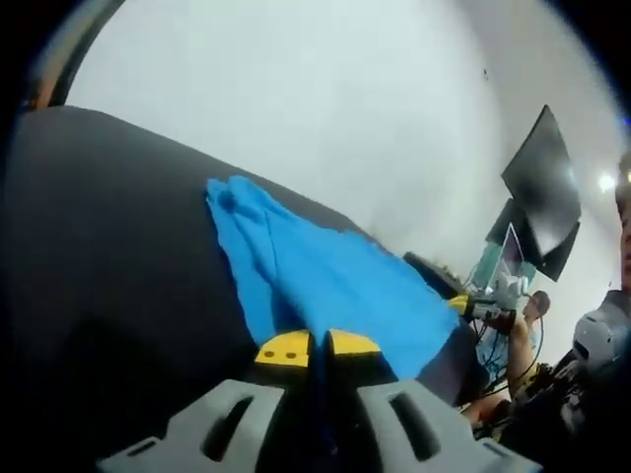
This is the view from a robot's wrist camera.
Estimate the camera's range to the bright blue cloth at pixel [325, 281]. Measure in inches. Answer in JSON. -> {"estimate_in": 6.9}
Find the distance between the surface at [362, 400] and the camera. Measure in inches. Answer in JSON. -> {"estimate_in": 2.0}
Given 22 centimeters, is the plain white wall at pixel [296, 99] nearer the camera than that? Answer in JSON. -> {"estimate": false}
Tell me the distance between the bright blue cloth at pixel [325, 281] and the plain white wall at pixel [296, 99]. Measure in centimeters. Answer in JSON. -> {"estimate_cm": 59.6}
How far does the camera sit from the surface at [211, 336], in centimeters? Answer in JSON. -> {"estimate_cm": 9.4}
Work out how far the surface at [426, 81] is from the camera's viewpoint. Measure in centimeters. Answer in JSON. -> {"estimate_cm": 67.5}
